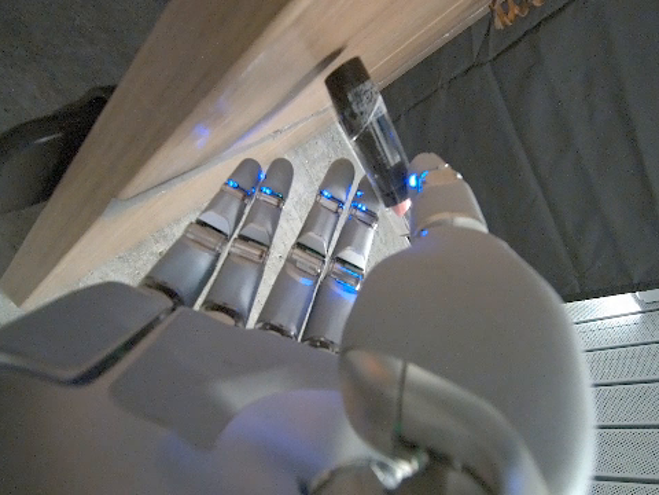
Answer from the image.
distance camera to the surface at column 181, row 96 = 10 cm.
the surface at column 88, row 68 → the surface at column 140, row 187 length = 35 cm.
camera range to the surface at column 630, row 41 = 64 cm.
the surface at column 140, row 187 distance from viewpoint = 14 cm.
measured distance the surface at column 501, row 118 to the surface at column 181, row 96 = 88 cm.
more distant: the surface at column 501, row 118 or the surface at column 240, row 41 = The surface at column 501, row 118.
